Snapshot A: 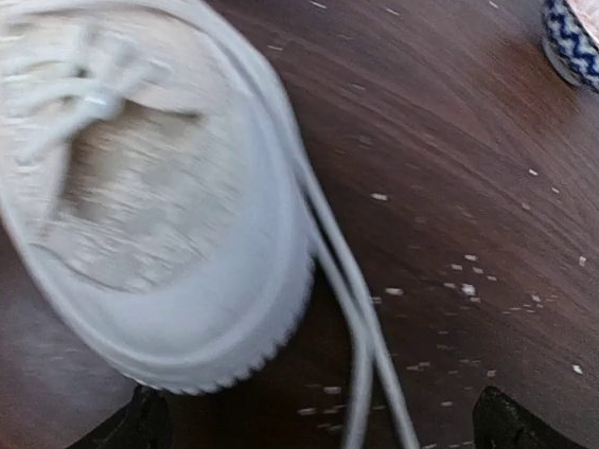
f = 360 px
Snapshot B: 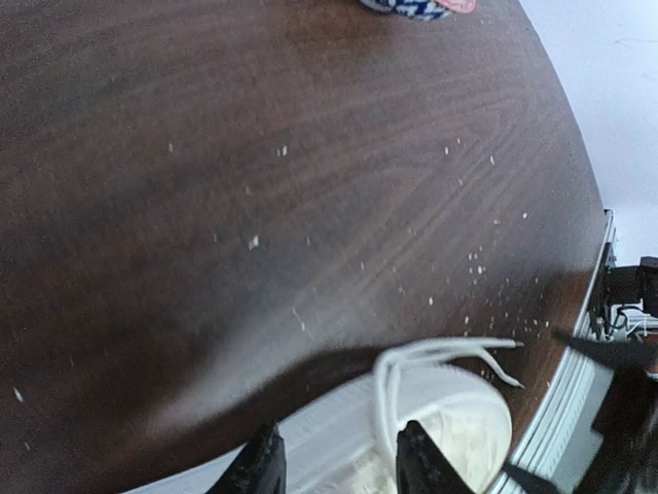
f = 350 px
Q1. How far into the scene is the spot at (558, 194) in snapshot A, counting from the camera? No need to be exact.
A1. Estimated at 184 millimeters.

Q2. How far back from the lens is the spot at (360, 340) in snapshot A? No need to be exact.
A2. Estimated at 139 millimeters.

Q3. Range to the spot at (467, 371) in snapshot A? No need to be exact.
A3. Approximately 145 millimeters.

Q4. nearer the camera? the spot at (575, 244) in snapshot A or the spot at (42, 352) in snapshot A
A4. the spot at (42, 352) in snapshot A

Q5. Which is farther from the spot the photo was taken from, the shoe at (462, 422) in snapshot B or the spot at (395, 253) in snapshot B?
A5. The spot at (395, 253) in snapshot B, by depth.

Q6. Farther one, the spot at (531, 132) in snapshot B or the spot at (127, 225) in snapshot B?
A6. It's the spot at (531, 132) in snapshot B.

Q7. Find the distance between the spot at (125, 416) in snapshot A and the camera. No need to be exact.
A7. About 76 millimeters.

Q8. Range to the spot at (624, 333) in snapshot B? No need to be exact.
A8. The camera is 571 millimeters from the spot at (624, 333) in snapshot B.

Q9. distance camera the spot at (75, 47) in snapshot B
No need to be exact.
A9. Its depth is about 105 millimeters.

